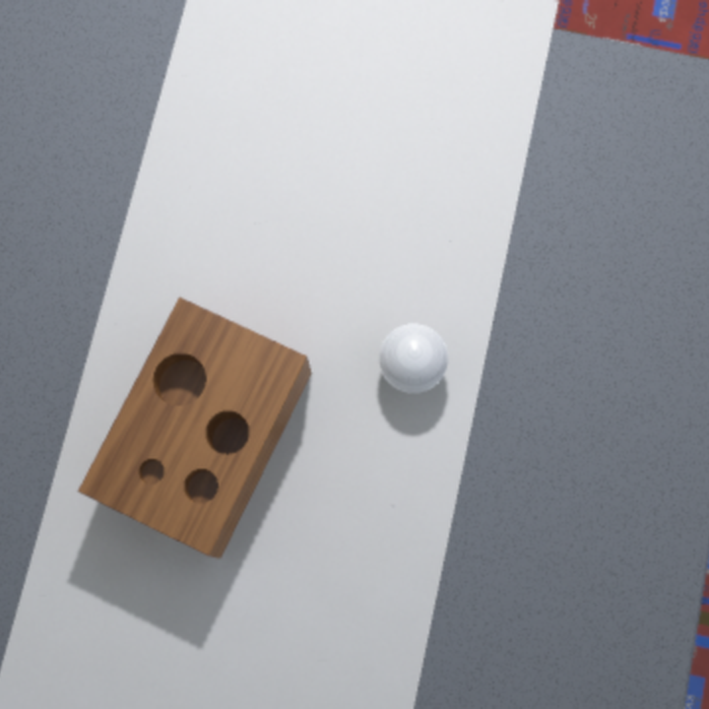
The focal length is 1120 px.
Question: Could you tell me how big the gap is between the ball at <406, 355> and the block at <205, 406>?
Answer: 0.04 m

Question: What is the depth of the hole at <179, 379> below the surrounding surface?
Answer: 0.02 m

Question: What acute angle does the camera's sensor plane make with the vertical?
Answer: 78 degrees

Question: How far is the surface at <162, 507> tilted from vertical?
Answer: 90 degrees

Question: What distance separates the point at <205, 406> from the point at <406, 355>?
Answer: 0.11 m

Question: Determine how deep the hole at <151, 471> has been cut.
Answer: 0.01 m

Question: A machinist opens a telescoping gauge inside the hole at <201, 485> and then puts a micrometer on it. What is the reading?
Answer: 0.02 m

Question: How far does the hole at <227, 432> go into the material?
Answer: 0.03 m

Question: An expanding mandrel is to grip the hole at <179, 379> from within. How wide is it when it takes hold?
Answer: 0.03 m

